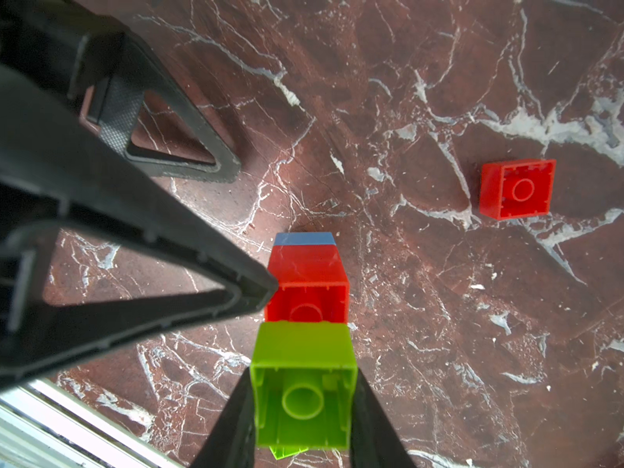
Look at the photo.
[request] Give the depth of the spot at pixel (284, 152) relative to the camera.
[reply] 178 millimeters
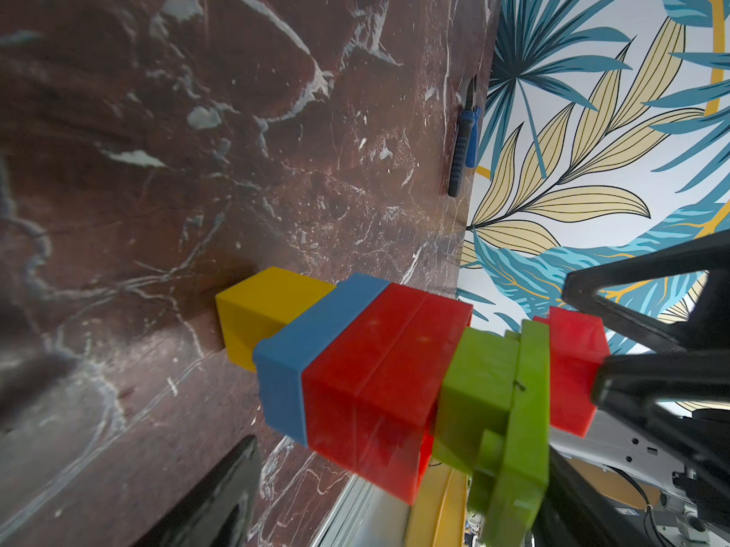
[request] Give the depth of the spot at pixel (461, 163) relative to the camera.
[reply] 434 millimeters
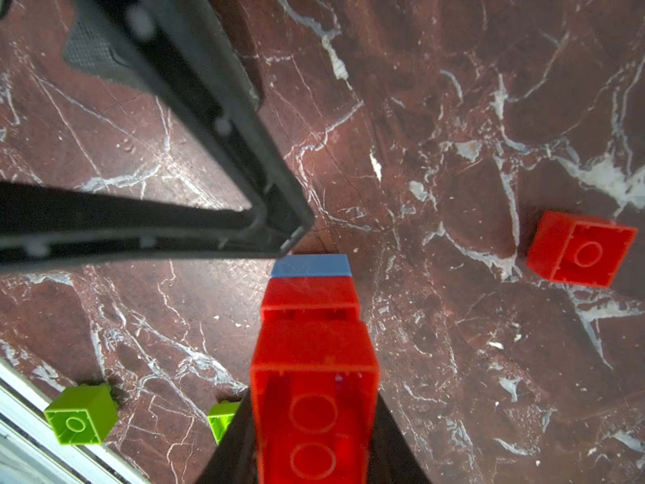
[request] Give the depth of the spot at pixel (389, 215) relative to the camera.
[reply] 161 millimeters
